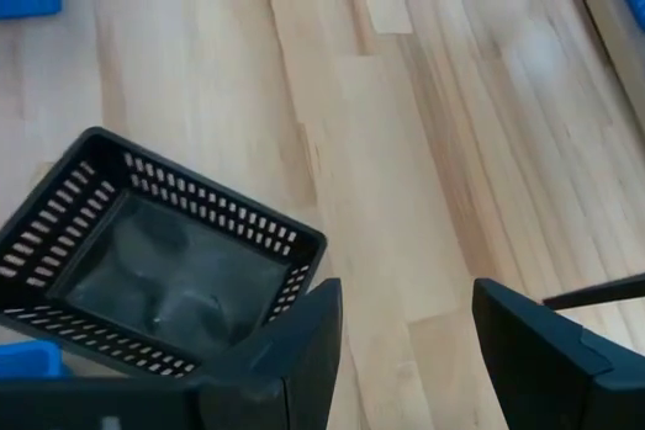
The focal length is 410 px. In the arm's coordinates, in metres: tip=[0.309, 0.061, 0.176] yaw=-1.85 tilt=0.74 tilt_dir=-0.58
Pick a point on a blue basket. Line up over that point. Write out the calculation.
Blue basket: at (28, 359)
Where the gripper would land: (320, 340)
Offset right in the picture ≈ -0.148 m
Offset up in the picture ≈ -0.016 m
Picture right, in the arm's axes = (cos(yaw), sin(yaw)) = (cos(-1.85), sin(-1.85)) = (-0.276, -0.961)
Picture up, in the arm's axes = (-sin(yaw), cos(yaw)) = (0.961, -0.276)
Move = offset right × picture right + offset up × picture up = -0.148 × (-0.276, -0.961) + (-0.016) × (0.961, -0.276) = (0.025, 0.147) m
New position = tip + move = (0.309, 0.061) + (0.025, 0.147) = (0.334, 0.208) m
Distance to move = √(0.025² + 0.147²) = 0.149 m
Lined up already (within 0.02 m)? 0.149 ≥ 0.02, so no
